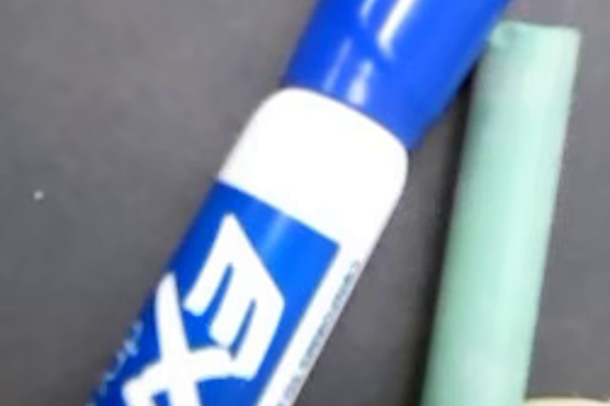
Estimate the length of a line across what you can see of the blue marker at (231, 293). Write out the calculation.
True span ≈ 1.6 cm
Endpoints: (170, 259), (322, 345)
Span in the image = √((322 − 170)² + (345 − 259)²) = 175 px
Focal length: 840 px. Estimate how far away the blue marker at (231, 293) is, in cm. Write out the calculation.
Distance from the camera = focal length × true span / span in the image = 840 × 1.6 / 175 = 7.7 cm
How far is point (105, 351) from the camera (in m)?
0.098
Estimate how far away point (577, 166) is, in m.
0.092
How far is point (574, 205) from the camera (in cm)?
9.2
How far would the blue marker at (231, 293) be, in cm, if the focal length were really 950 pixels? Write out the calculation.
Distance from the camera = focal length × true span / span in the image = 950 × 1.6 / 175 = 8.7 cm
